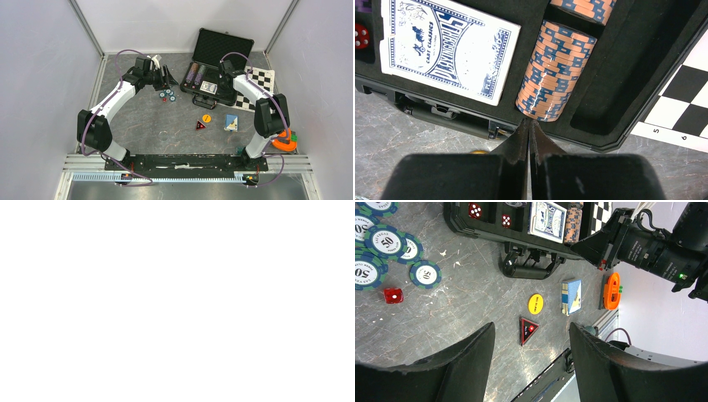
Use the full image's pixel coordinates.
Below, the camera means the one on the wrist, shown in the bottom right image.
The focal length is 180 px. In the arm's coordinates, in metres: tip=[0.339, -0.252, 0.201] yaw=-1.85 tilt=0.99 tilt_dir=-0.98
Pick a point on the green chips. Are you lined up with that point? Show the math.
Green chips: pixel (386, 243)
Going straight down, the gripper lands at: (448, 299)
Offset right in the picture ≈ -0.069 m
Offset up in the picture ≈ 0.077 m
Picture right, in the arm's axes = (cos(yaw), sin(yaw)) = (cos(-1.85), sin(-1.85)) = (-0.276, -0.961)
Picture up, in the arm's axes = (-sin(yaw), cos(yaw)) = (0.961, -0.276)
Move = offset right × picture right + offset up × picture up = -0.069 × (-0.276, -0.961) + 0.077 × (0.961, -0.276) = (0.093, 0.045) m
New position = tip + move = (0.339, -0.252) + (0.093, 0.045) = (0.432, -0.207) m
Distance to move = √(0.093² + 0.045²) = 0.103 m
Lined up (within 0.02 m)? 0.103 ≥ 0.02, so no
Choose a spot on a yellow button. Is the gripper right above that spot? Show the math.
Yellow button: pixel (535, 304)
Going straight down, the gripper lands at: (448, 299)
Offset right in the picture ≈ 0.192 m
Offset up in the picture ≈ -0.036 m
Picture right, in the arm's axes = (cos(yaw), sin(yaw)) = (cos(-1.85), sin(-1.85)) = (-0.276, -0.961)
Picture up, in the arm's axes = (-sin(yaw), cos(yaw)) = (0.961, -0.276)
Move = offset right × picture right + offset up × picture up = 0.192 × (-0.276, -0.961) + (-0.036) × (0.961, -0.276) = (-0.088, -0.175) m
New position = tip + move = (0.339, -0.252) + (-0.088, -0.175) = (0.251, -0.427) m
Distance to move = √((-0.088)² + (-0.175)²) = 0.196 m
Lined up (within 0.02 m)? 0.196 ≥ 0.02, so no
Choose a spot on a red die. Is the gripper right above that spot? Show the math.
Red die: pixel (393, 296)
Going straight down, the gripper lands at: (448, 299)
Offset right in the picture ≈ -0.072 m
Offset up in the picture ≈ 0.015 m
Picture right, in the arm's axes = (cos(yaw), sin(yaw)) = (cos(-1.85), sin(-1.85)) = (-0.276, -0.961)
Picture up, in the arm's axes = (-sin(yaw), cos(yaw)) = (0.961, -0.276)
Move = offset right × picture right + offset up × picture up = -0.072 × (-0.276, -0.961) + 0.015 × (0.961, -0.276) = (0.034, 0.065) m
New position = tip + move = (0.339, -0.252) + (0.034, 0.065) = (0.373, -0.187) m
Distance to move = √(0.034² + 0.065²) = 0.073 m
Lined up (within 0.02 m)? 0.073 ≥ 0.02, so no
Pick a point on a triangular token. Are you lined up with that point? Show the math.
Triangular token: pixel (527, 328)
Going straight down, the gripper lands at: (448, 299)
Offset right in the picture ≈ 0.165 m
Offset up in the picture ≈ -0.089 m
Picture right, in the arm's axes = (cos(yaw), sin(yaw)) = (cos(-1.85), sin(-1.85)) = (-0.276, -0.961)
Picture up, in the arm's axes = (-sin(yaw), cos(yaw)) = (0.961, -0.276)
Move = offset right × picture right + offset up × picture up = 0.165 × (-0.276, -0.961) + (-0.089) × (0.961, -0.276) = (-0.131, -0.134) m
New position = tip + move = (0.339, -0.252) + (-0.131, -0.134) = (0.208, -0.386) m
Distance to move = √((-0.131)² + (-0.134)²) = 0.187 m
Lined up (within 0.02 m)? 0.187 ≥ 0.02, so no
